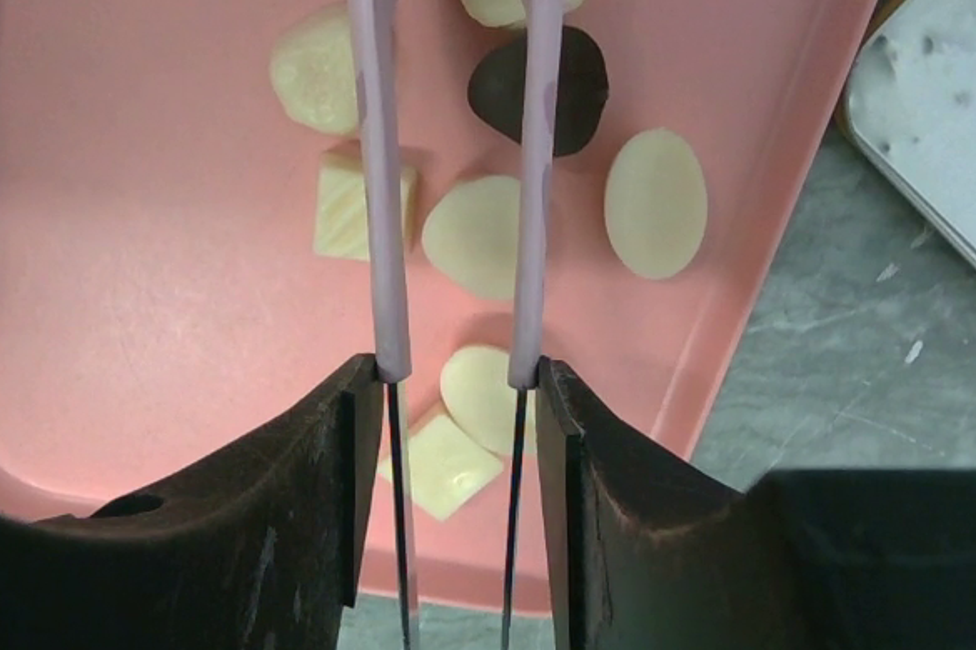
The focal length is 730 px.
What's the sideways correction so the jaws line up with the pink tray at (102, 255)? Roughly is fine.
10 centimeters left, roughly.
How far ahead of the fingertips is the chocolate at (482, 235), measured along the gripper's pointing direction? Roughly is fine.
Something like 5 centimeters.
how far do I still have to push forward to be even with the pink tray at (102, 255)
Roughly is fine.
Estimated 5 centimeters.
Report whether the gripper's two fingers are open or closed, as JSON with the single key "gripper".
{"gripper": "open"}
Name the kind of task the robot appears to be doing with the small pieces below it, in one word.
Picking
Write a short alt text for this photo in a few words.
Gripper above pale and dark pieces on a pink tray
